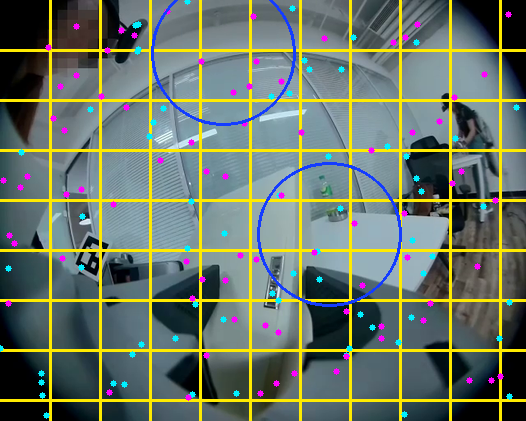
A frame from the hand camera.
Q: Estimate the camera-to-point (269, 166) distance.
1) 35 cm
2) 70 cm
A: 2) 70 cm
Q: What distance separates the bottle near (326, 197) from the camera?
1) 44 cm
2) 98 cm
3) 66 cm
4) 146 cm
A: 3) 66 cm
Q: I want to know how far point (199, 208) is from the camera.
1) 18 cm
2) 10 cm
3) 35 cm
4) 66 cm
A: 4) 66 cm
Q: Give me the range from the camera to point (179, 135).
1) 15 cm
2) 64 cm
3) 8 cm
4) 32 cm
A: 2) 64 cm
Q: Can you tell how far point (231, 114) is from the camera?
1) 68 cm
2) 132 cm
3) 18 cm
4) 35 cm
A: 1) 68 cm
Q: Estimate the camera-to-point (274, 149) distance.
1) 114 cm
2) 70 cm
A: 2) 70 cm
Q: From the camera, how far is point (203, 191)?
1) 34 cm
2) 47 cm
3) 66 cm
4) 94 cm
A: 3) 66 cm
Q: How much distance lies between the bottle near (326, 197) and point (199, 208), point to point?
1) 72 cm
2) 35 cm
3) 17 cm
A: 1) 72 cm
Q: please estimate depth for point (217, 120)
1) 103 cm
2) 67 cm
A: 2) 67 cm
